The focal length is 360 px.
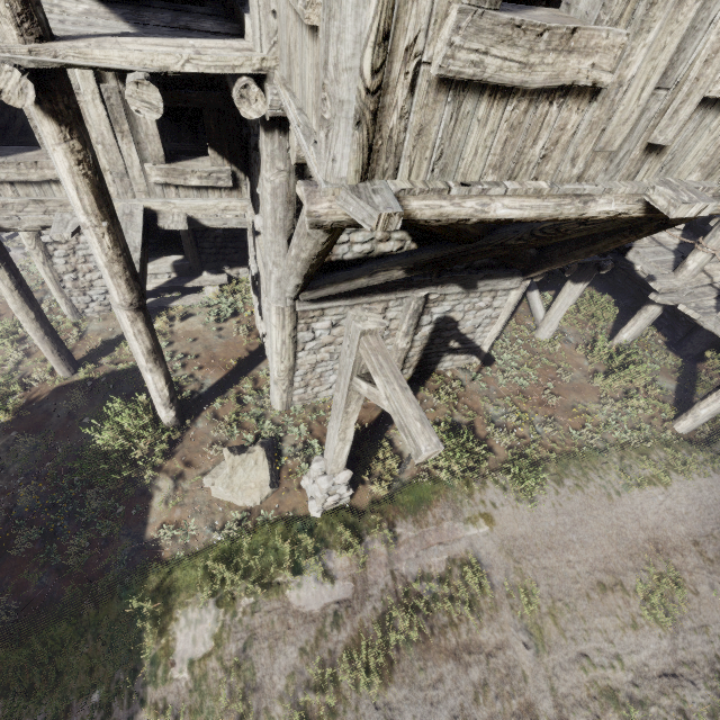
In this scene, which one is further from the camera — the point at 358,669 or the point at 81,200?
the point at 358,669

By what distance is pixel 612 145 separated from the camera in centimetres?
291

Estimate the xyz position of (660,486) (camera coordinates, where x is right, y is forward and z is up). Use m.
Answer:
(6.21, 7.43, -2.61)

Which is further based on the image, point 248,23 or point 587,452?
point 587,452

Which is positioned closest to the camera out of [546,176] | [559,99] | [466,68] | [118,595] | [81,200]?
[466,68]

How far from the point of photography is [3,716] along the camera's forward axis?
16.2 ft

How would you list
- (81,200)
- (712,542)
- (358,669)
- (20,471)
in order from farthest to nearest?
1. (20,471)
2. (712,542)
3. (358,669)
4. (81,200)

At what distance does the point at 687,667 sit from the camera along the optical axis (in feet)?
18.5

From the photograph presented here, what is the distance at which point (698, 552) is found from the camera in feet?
22.1

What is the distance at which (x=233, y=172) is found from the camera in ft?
21.7

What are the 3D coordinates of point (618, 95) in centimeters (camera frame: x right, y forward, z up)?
(188, 262, 192)

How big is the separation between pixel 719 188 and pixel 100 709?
9.80 metres

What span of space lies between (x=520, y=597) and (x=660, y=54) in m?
7.07

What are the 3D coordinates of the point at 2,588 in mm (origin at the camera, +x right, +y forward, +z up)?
(-6120, 6168, -3922)

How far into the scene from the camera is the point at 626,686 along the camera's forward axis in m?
5.42

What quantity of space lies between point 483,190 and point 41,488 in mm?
9347

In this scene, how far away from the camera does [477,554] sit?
20.9ft

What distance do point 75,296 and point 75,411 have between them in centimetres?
356

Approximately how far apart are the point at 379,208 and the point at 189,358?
26.6ft

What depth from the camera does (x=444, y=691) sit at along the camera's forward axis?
5246 mm

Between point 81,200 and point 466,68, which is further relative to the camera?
point 81,200

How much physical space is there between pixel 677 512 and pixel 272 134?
965cm

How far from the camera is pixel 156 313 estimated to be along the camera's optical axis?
408 inches
